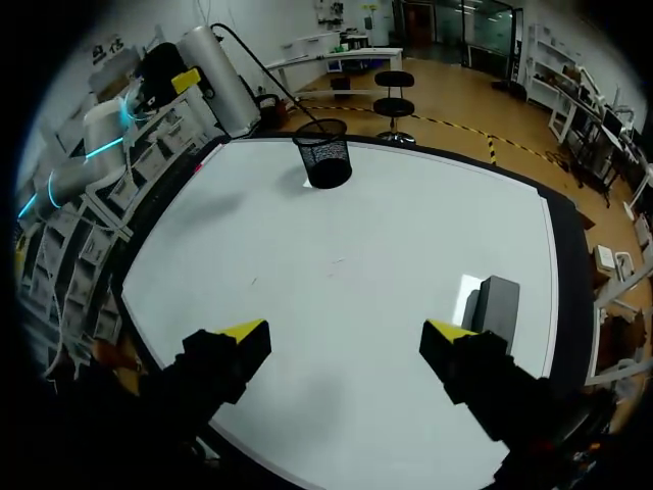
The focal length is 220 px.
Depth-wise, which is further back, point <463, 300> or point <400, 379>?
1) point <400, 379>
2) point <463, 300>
2)
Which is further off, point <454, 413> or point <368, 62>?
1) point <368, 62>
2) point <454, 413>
1)
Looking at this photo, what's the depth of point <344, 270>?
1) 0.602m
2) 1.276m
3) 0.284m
3)
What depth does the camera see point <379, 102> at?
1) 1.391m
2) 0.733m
1)
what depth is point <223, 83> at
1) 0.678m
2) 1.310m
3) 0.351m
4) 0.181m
4)
